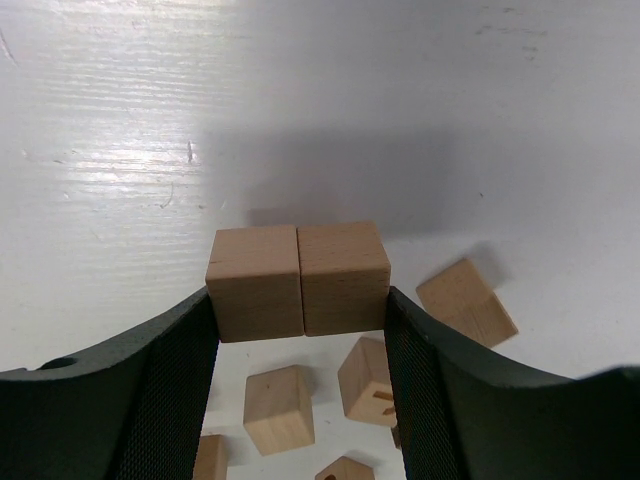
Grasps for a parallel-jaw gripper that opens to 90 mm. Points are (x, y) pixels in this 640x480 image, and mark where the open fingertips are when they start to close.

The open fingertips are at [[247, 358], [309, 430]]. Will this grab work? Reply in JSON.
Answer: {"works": true}

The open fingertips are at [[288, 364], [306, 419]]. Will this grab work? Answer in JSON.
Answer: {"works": true}

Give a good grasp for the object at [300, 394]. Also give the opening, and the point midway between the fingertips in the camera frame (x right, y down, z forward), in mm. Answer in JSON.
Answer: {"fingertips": [[234, 408], [326, 386]], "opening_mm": 53, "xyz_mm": [-21, 85, 214]}

